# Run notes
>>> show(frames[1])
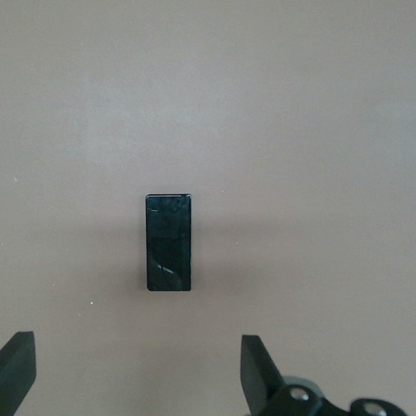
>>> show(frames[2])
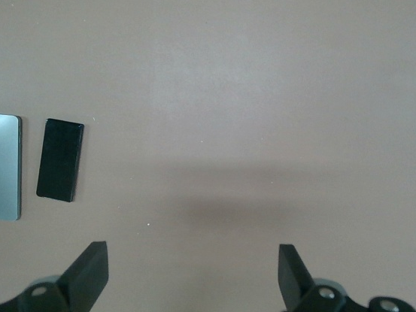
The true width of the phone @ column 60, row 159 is 76 millimetres.
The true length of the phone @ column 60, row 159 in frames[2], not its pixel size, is 157 millimetres.
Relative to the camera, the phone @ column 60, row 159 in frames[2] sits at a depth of 567 millimetres.
